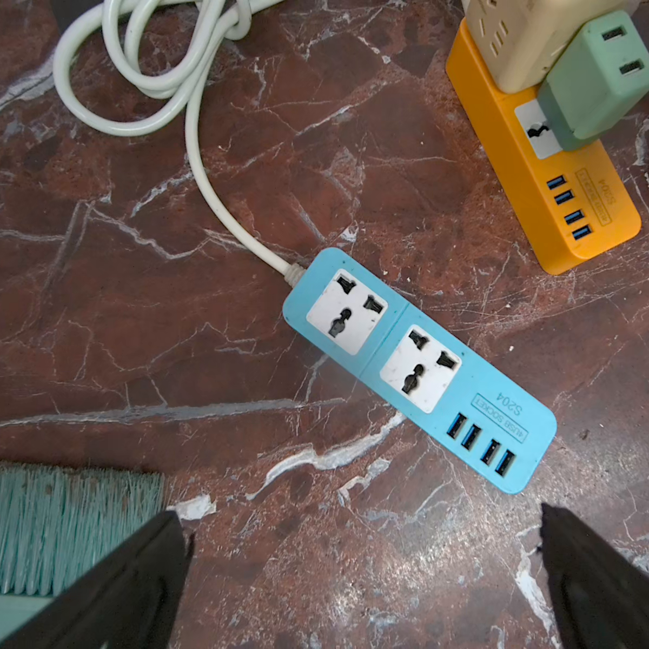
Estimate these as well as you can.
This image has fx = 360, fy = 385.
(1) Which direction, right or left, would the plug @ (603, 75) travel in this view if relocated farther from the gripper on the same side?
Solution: Right
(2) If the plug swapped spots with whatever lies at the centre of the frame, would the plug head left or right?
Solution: Left
